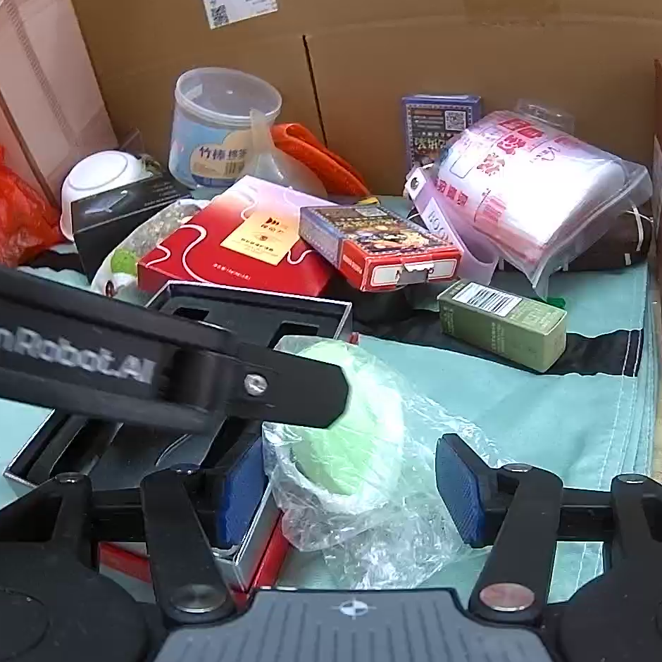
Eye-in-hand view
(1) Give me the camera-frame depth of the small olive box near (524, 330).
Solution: approximately 22.9 centimetres
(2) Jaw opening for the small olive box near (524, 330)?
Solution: approximately 2.9 centimetres
